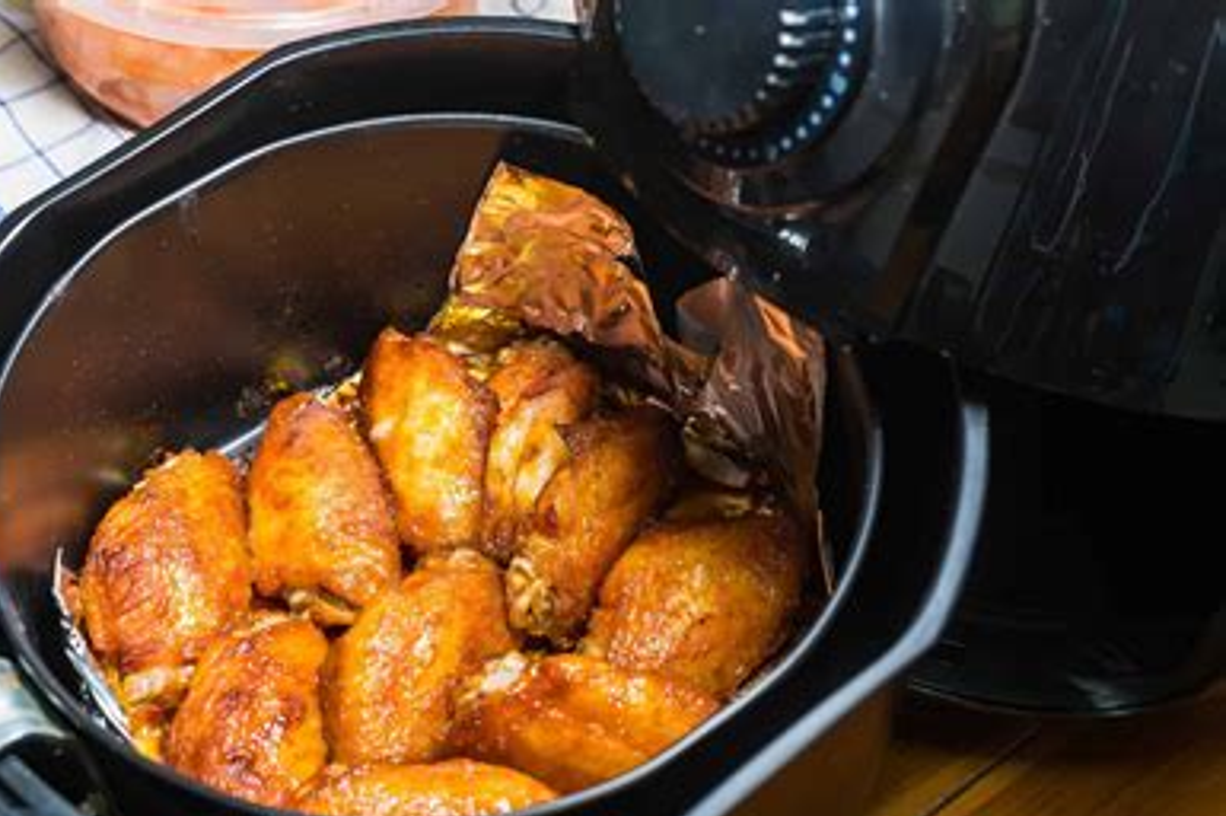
The chicken wing near (421, 792) is how far from the camera? I need it in m.
0.678 m
